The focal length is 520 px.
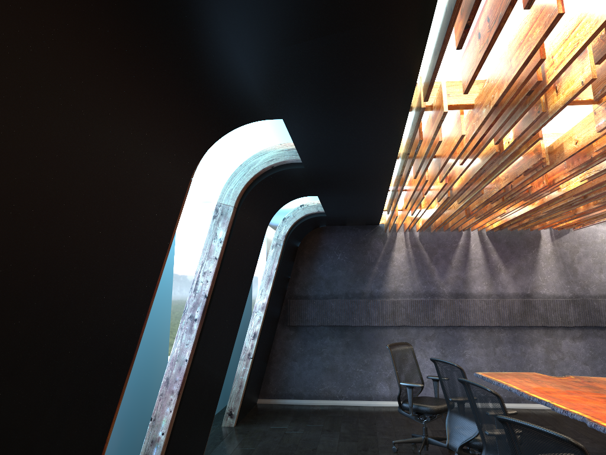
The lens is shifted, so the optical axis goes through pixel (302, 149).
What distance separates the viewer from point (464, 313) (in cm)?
906

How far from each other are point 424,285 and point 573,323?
8.30ft

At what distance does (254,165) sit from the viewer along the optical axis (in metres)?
5.03

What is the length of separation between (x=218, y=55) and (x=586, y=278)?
873 centimetres

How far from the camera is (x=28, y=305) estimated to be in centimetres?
217

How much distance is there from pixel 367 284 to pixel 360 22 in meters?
7.69

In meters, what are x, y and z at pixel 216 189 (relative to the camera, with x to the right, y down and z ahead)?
(-1.45, 0.67, 8.73)

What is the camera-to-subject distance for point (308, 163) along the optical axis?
4900 millimetres

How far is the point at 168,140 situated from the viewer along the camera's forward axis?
3097 mm

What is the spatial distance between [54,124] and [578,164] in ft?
13.7

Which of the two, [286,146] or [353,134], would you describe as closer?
[353,134]

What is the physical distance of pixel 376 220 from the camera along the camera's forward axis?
8.92 m

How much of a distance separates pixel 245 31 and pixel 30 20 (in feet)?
3.11

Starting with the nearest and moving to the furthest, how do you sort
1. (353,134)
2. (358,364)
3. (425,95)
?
(425,95) < (353,134) < (358,364)

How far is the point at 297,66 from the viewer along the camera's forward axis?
2821 mm

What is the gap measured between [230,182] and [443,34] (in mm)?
3146

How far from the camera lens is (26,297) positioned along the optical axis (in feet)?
7.04

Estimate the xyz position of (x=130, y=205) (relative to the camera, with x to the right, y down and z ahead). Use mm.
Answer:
(-946, 309, 2847)

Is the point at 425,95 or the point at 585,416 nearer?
the point at 425,95

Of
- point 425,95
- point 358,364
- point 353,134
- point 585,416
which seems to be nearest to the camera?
point 425,95

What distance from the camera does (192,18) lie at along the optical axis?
2.31 metres

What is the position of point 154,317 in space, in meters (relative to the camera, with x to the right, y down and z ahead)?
(-1.70, 1.91, 5.93)

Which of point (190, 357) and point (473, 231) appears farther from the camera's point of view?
point (473, 231)
